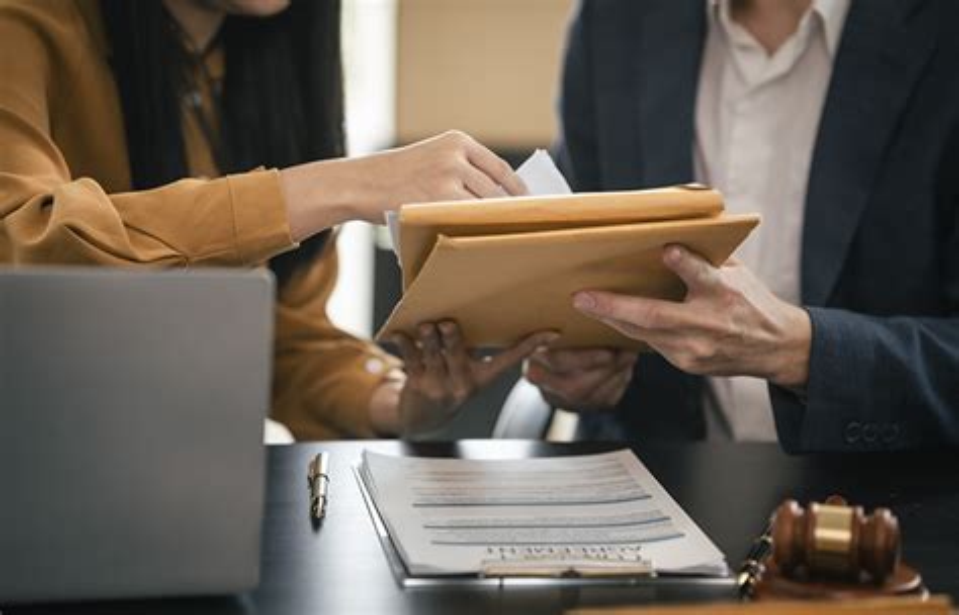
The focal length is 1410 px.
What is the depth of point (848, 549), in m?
0.85
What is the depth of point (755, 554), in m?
0.99
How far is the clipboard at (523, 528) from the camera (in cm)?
94.8
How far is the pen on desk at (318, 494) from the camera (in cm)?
116.5
